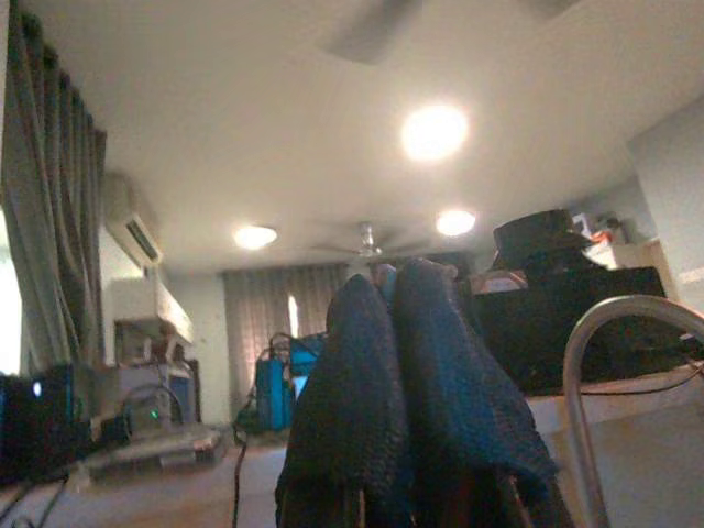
Say the depth of the curved metal tube @ (575, 381). Use centimeters. Just the number.
Answer:
46
How much further from the camera does the spot at (571, 382) appear to be than the spot at (623, 309) (centimeters)? Just the number.
Answer:
8
From this vantage point, how far off is the spot at (663, 402) (centimeters)? Just the number.
Answer:
53
How far is the spot at (532, 260) from where the picture was taken (centimeters)? Just the number.
Answer:
72
Give me the depth of the spot at (102, 492). Use centimeters. Just the number.
Answer:
38
Say the depth of the spot at (510, 274). Use centimeters. Just the number.
Answer:
69
